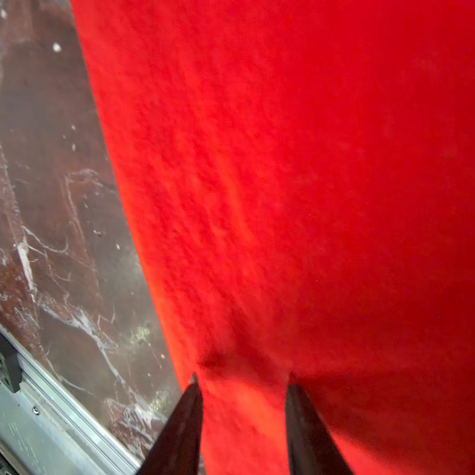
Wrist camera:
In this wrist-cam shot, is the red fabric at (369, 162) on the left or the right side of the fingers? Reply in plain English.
Aligning the TCP with the red fabric at (369, 162) requires a shift to the right.
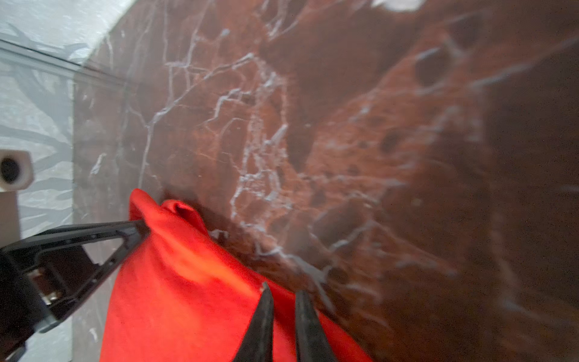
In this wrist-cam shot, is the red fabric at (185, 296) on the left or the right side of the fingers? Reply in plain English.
Aligning the TCP with the red fabric at (185, 296) requires a shift to the left.
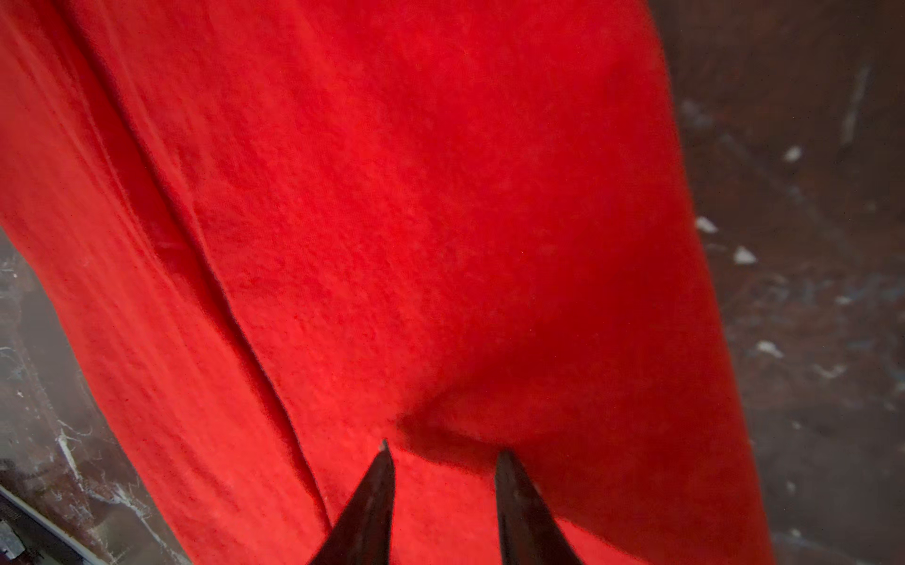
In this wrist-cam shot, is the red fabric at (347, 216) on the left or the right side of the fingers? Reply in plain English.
Aligning the TCP with the red fabric at (347, 216) requires a shift to the left.
